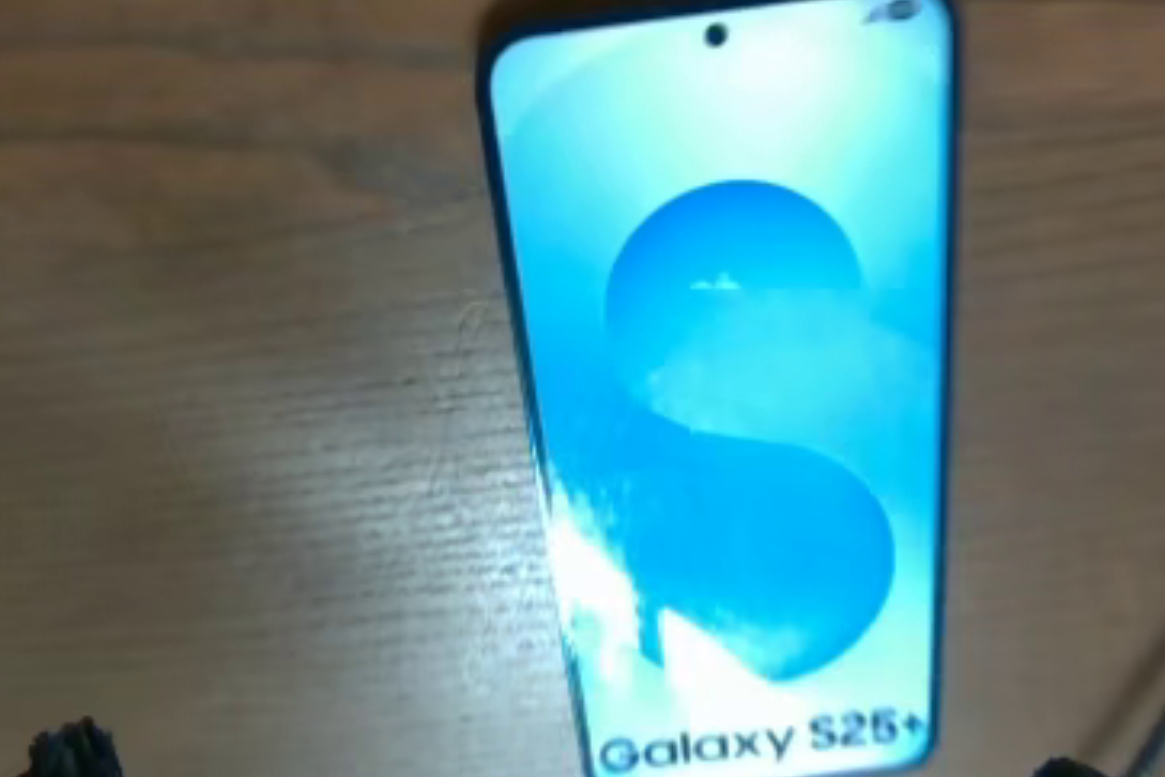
Is the phone more than 10 centimeters in width? Answer yes or no.
Answer: No.
What's the distance to the phone from the camera position? Report lengths in centimetres. A rough figure will do. Leave out the unit.
Answer: 17
